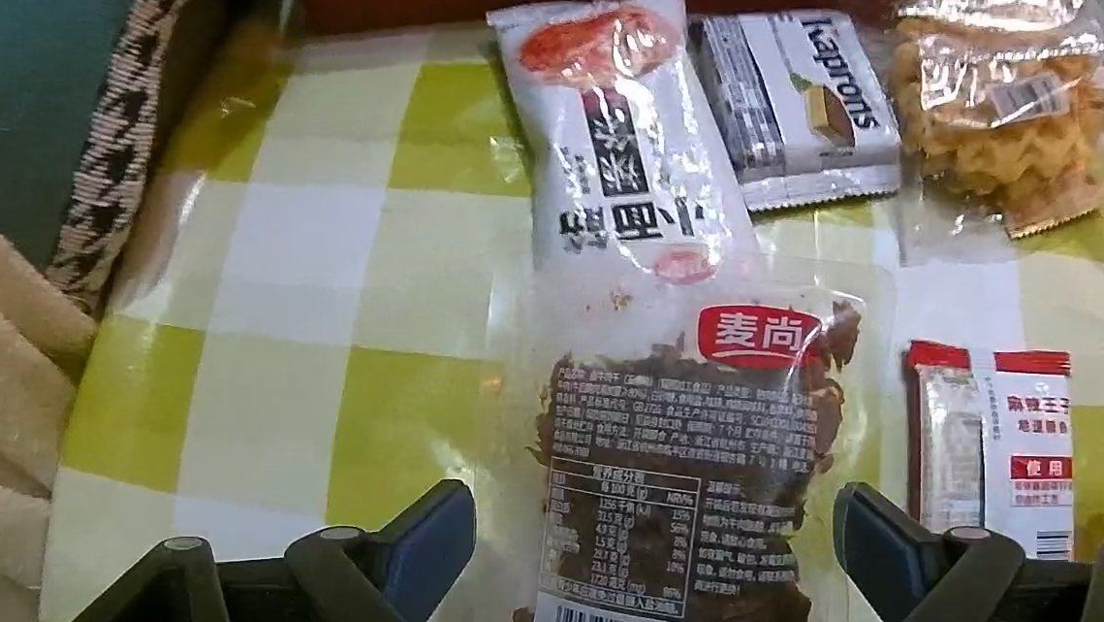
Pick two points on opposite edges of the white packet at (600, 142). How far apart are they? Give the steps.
Real size ≈ 6.0 cm
Opposite edges: (534, 156), (712, 119)
Size in the image = √((712 − 534)² + (156 − 119)²) = 182 px
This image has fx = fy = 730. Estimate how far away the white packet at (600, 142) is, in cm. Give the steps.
Depth = focal length × real size / size in the image = 730 × 6.0 / 182 = 24.1 cm
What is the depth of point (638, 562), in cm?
15.0
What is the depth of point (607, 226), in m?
0.22
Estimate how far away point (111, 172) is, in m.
0.17
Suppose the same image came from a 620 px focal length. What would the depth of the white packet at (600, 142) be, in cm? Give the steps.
Depth = focal length × real size / size in the image = 620 × 6.0 / 182 = 20.4 cm
